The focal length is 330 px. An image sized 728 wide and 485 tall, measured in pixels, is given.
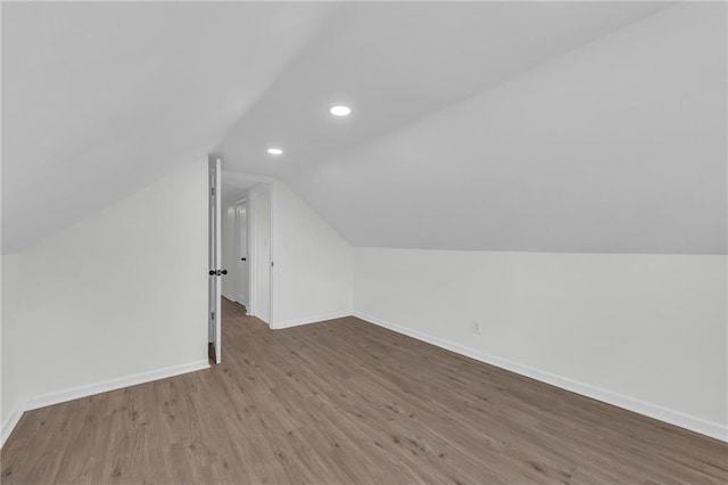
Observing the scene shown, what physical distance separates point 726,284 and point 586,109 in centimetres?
156

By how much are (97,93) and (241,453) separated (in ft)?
6.62

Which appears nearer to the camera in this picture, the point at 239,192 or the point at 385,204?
the point at 385,204

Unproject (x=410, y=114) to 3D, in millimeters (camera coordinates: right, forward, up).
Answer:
(327, 2369, 908)

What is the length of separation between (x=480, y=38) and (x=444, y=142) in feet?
3.37

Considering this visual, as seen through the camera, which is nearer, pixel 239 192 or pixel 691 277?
pixel 691 277

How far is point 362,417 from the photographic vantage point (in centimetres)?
241

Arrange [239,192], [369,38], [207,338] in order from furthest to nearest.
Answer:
[239,192] > [207,338] > [369,38]

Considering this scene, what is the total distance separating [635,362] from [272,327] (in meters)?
3.94

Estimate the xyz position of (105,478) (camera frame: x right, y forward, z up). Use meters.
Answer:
(-1.39, 1.79, -1.26)

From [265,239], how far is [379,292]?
1.97m

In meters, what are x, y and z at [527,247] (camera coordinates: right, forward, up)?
(1.51, 3.09, -0.05)

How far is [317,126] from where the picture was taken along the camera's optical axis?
265 centimetres

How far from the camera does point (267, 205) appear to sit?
520cm

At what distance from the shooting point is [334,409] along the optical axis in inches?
99.6

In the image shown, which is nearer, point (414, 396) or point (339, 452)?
point (339, 452)

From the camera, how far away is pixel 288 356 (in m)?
3.61

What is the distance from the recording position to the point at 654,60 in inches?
57.9

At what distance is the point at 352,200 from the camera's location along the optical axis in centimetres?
412

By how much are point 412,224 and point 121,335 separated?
2.97m

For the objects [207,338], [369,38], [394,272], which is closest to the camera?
[369,38]

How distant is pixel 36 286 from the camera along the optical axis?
2.55 metres

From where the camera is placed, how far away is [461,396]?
273cm
